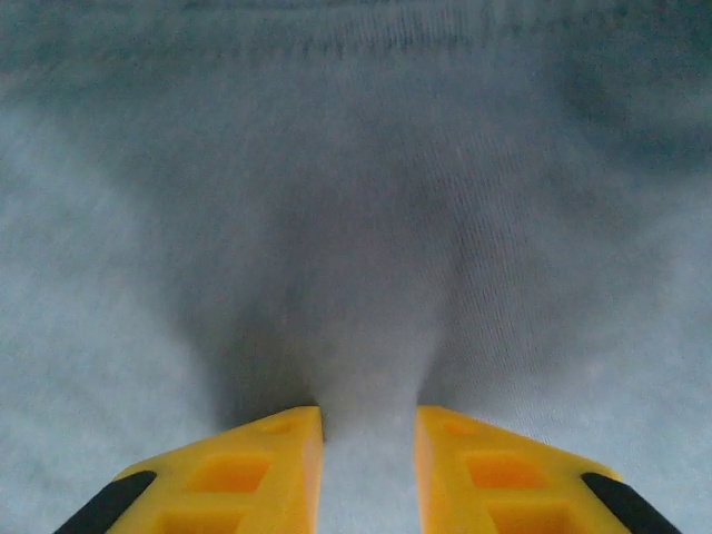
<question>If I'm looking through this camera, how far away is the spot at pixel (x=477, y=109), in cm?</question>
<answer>6 centimeters</answer>
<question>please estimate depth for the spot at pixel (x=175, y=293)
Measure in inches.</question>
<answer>3 inches</answer>
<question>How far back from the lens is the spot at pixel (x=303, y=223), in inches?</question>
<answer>3 inches</answer>
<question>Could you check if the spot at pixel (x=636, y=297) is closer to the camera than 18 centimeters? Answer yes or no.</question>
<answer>yes</answer>
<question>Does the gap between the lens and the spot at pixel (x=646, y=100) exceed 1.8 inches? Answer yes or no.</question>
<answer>yes</answer>
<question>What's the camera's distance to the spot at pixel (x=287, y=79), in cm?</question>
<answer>6 centimeters</answer>
